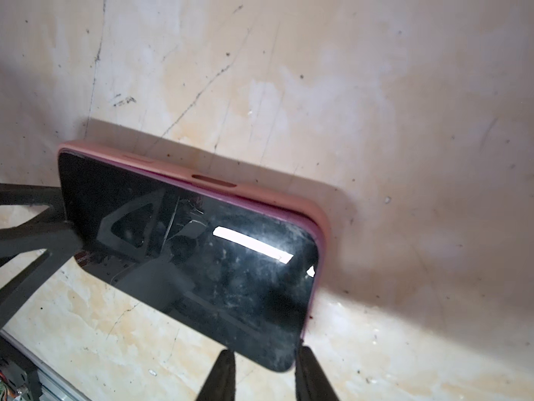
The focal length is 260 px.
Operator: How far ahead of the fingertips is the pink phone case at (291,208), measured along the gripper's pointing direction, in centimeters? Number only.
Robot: 2.8
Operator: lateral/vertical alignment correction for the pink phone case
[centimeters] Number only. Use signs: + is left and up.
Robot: [-1.2, 4.8]
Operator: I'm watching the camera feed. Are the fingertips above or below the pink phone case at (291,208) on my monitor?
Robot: below
